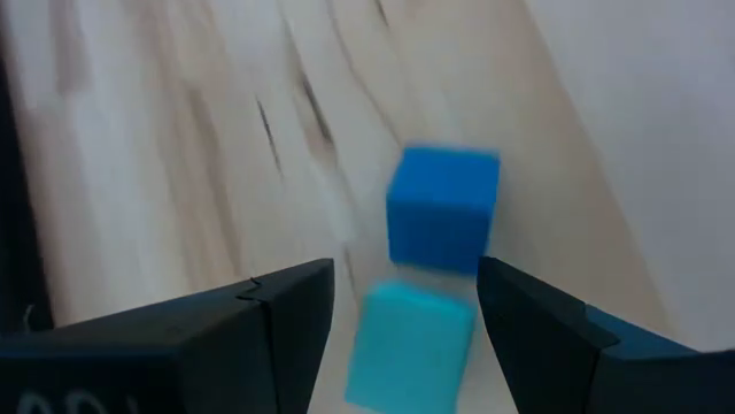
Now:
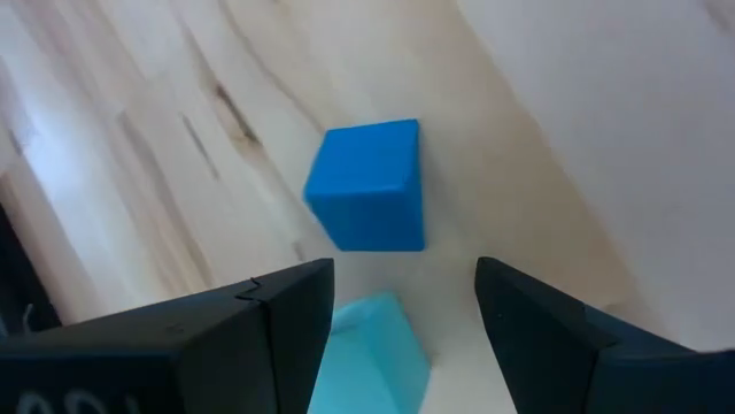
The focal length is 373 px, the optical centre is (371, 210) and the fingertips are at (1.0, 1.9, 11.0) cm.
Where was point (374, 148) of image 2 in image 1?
[461, 169]
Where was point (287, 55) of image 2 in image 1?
[383, 71]
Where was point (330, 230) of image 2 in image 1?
[391, 237]
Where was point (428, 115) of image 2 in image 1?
[510, 155]
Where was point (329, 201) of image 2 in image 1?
[403, 209]
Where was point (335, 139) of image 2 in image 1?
[418, 155]
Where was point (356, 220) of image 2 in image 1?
[422, 232]
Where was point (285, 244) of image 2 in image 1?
[335, 244]
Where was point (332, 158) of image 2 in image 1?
[414, 171]
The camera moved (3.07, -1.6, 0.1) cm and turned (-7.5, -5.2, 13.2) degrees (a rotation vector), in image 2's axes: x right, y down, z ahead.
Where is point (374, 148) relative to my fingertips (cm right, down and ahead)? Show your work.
Same point in image 1: (461, 169)
Lens distortion: small
With the camera's turn undone = (461, 169) rotated by (7.5, 5.2, -13.2) degrees = (482, 92)
Shift in x = 482 − 374 = 108 px
Pixels from centre = 482 − 371 = 111 px
Depth = (focal length × move right − pixels from centre × move ahead) ÷ shift = (373 × 3.07 − 111 × 0.1) ÷ 108 = (1145.11 − 11.1) ÷ 108 = 1134.01 ÷ 108 = 10.5 cm
Right of the camera = (x − centre x) × depth ÷ focal length = (374 − 371) × 10.5 ÷ 373 = 0.1 cm
Down from the camera = (y − centre y) × depth ÷ focal length = (148 − 210) × 10.5 ÷ 373 = -1.7 cm
From the fingertips = (right, down, depth) − fingertips = (0.1, -1.7, 10.5) − (1.0, 1.9, 11.0) = (-0.9, -3.6, -0.5) cm
Would the fingertips close on that exact spot? no
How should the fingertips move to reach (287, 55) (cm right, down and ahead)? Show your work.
Same point in image 1: (383, 71)
Lens distortion: small
With the camera's turn undone = (383, 71) rotated by (7.5, 5.2, -13.2) degrees = (378, 9)
Shift in x = 378 − 287 = 91 px
Pixels from centre = 378 − 371 = 7 px
Depth = (focal length × move right − pixels from centre × move ahead) ÷ shift = (373 × 3.07 − 7 × 0.1) ÷ 91 = (1145.11 − 0.7) ÷ 91 = 1144.41 ÷ 91 = 12.6 cm
Right of the camera = (x − centre x) × depth ÷ focal length = (287 − 371) × 12.6 ÷ 373 = -2.8 cm
Down from the camera = (y − centre y) × depth ÷ focal length = (55 − 210) × 12.6 ÷ 373 = -5.2 cm
From the fingertips = (right, down, depth) − fingertips = (-2.8, -5.2, 12.6) − (1.0, 1.9, 11.0) = (-3.8, -7.1, 1.6) cm
Would the fingertips close on that exact spot? no
